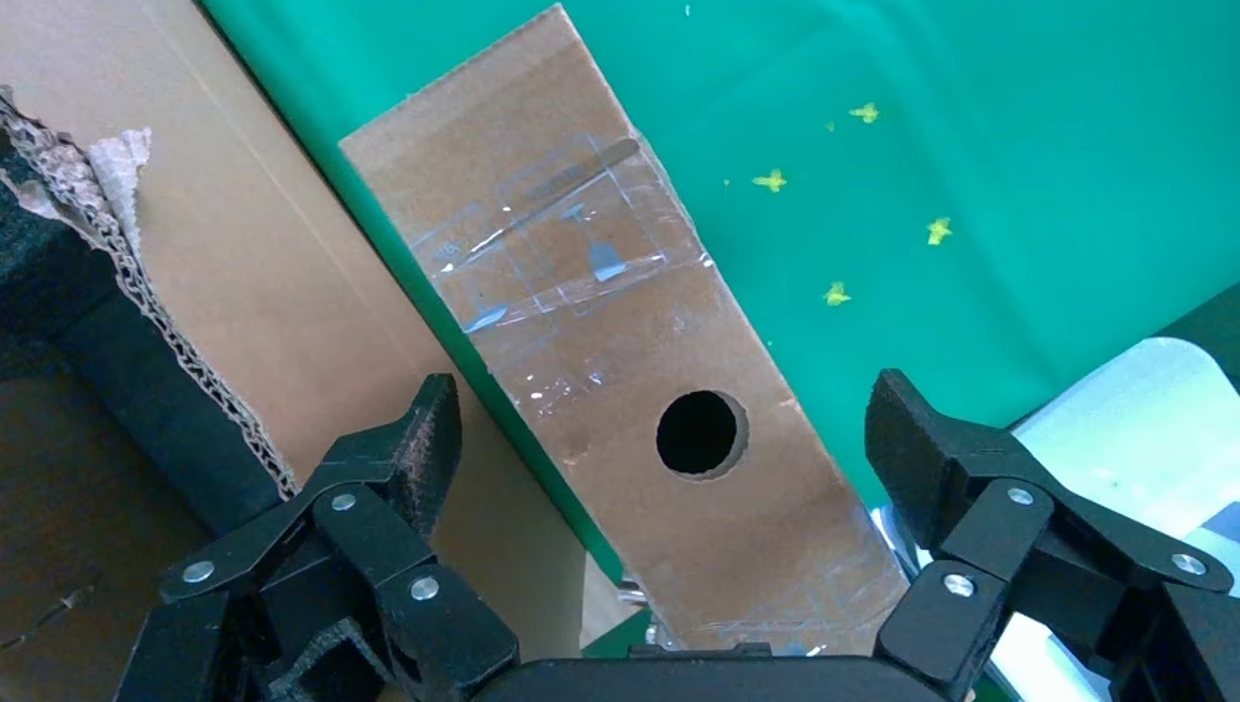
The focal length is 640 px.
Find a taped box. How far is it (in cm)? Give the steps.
Location: (505, 164)
Edge pixels: (538, 439), (740, 310)
Apparent size = √((740 - 538)² + (439 - 310)²) = 240 px
Physical size ≈ 5.2 cm
Depth = focal length × physical size / apparent size = 640 × 5.2 / 240 = 13.9 cm
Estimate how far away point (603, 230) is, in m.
0.13
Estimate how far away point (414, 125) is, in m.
0.13
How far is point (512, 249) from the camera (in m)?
0.14
